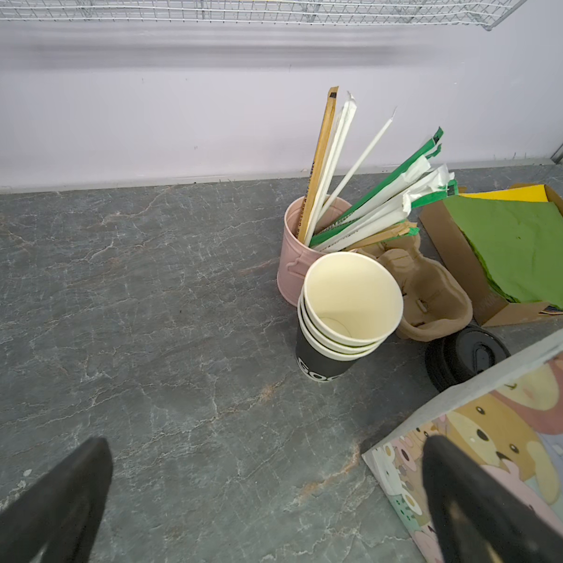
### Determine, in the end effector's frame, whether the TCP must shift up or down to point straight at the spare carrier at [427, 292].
down

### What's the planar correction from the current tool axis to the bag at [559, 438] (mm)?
135 mm right and 36 mm down

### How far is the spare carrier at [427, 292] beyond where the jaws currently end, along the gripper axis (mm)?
~313 mm

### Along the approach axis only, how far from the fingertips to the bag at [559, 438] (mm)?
~33 mm

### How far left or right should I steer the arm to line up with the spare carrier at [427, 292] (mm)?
233 mm right

